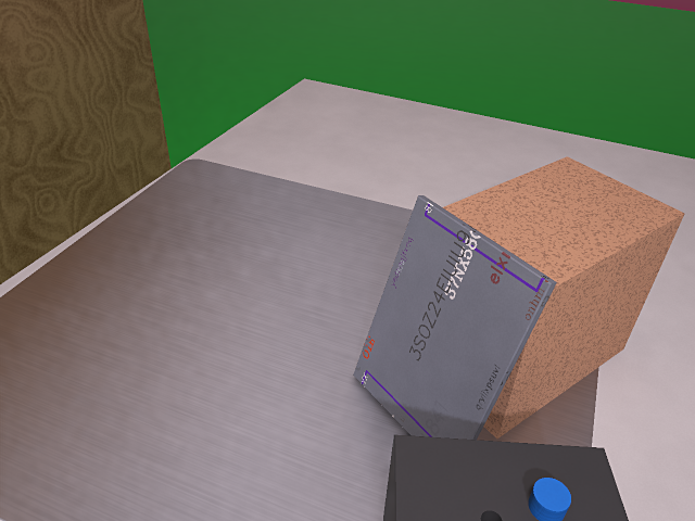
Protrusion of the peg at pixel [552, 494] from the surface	0.8 centimeters
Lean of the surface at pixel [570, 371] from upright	0 deg
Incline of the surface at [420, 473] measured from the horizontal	0 deg
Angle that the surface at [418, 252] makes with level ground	72 deg
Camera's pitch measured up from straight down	52 deg
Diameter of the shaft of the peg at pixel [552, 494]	1.2 centimeters
